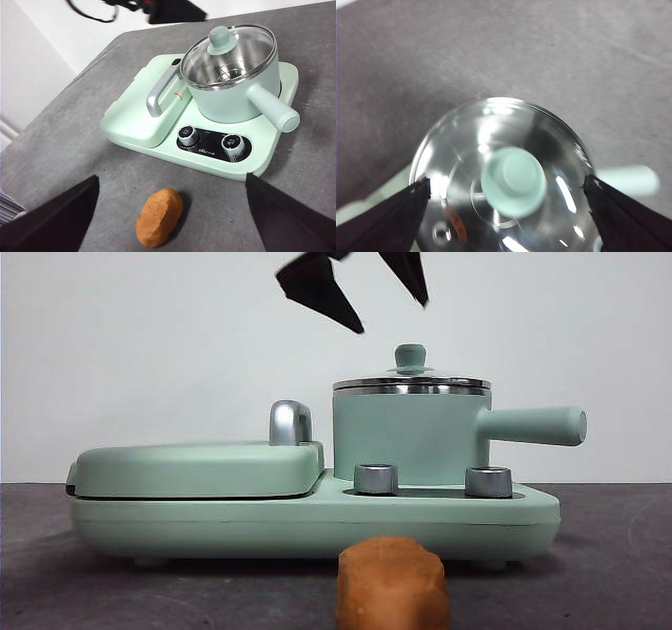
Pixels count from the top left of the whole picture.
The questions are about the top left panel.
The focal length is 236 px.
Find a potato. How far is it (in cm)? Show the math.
Pixel: (159, 217)
Edge pixels: (142, 209), (176, 226)
Size in the image = sqrt((176 - 142)**2 + (226 - 209)**2) = 38 px
True size ~ 6.0 cm
Distance = focal length * true size / size in the image = 236 * 6.0 / 38 = 37.3 cm
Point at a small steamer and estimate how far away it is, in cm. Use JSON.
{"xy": [236, 89], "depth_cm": 35.2}
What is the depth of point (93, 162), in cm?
57.6
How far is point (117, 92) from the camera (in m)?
0.759
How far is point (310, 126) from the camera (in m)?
0.407
